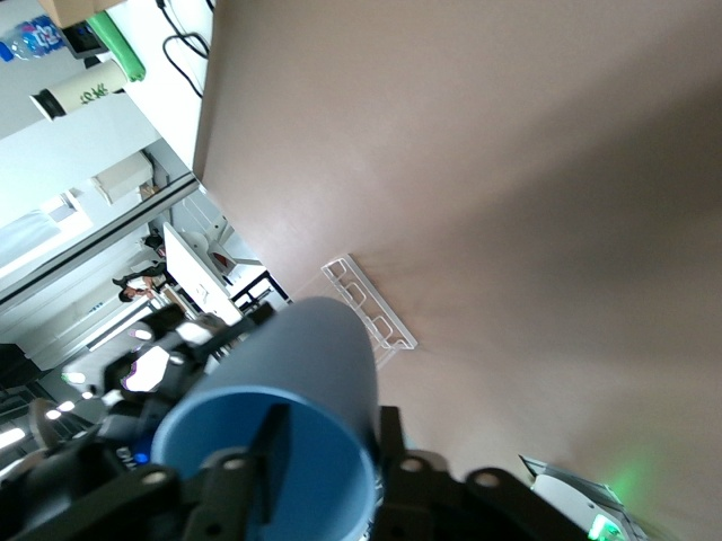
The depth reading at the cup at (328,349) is 17 cm.
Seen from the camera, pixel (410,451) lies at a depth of 12 cm.
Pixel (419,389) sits 100 cm from the camera.
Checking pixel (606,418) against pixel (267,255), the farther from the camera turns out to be pixel (267,255).
